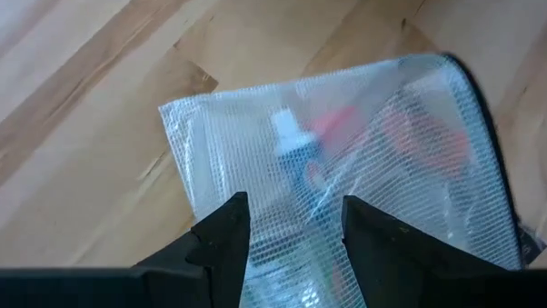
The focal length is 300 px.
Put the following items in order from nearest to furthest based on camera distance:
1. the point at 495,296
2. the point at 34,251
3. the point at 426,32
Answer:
the point at 495,296, the point at 34,251, the point at 426,32

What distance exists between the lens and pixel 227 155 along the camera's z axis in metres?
0.196

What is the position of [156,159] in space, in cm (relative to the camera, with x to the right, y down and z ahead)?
(-8.5, 0.4, 21.3)

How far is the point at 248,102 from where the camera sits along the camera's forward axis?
0.699 ft

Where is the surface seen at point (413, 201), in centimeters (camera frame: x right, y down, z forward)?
(9.3, 3.1, 19.6)

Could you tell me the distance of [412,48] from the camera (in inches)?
11.20

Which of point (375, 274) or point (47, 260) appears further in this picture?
point (47, 260)

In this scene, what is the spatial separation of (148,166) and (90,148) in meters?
0.041

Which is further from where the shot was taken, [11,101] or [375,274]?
[11,101]

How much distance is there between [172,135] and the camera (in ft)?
0.675

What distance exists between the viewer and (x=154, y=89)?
8.63 inches

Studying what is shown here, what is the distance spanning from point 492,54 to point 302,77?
0.219 meters

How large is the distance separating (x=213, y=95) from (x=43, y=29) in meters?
0.130

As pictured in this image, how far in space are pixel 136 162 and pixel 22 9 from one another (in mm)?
134

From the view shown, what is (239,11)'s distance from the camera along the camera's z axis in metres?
0.245

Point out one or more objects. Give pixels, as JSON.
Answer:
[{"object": "pouch", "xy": [358, 134]}]

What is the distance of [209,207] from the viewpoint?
0.195m

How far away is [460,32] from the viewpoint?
0.302 m
